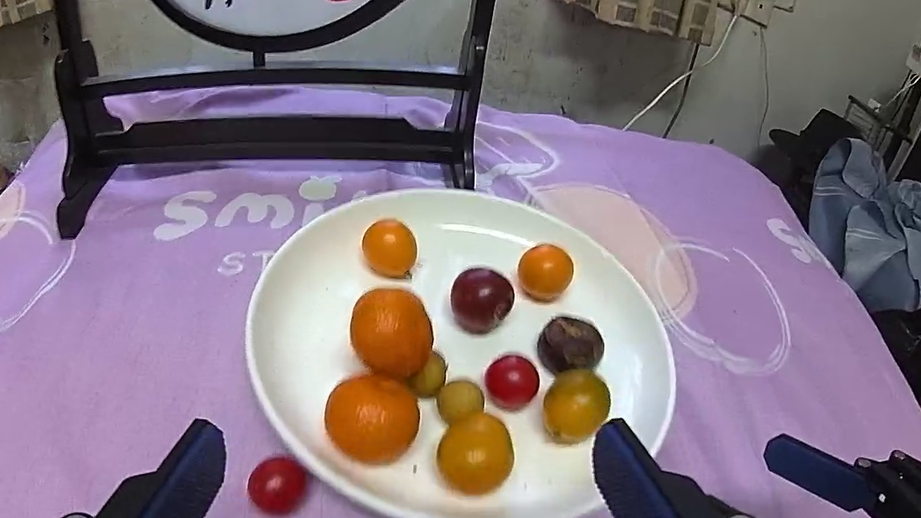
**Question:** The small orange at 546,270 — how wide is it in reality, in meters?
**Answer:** 0.039

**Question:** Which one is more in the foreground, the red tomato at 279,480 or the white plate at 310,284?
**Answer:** red tomato

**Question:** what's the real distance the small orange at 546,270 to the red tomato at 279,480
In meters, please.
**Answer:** 0.211

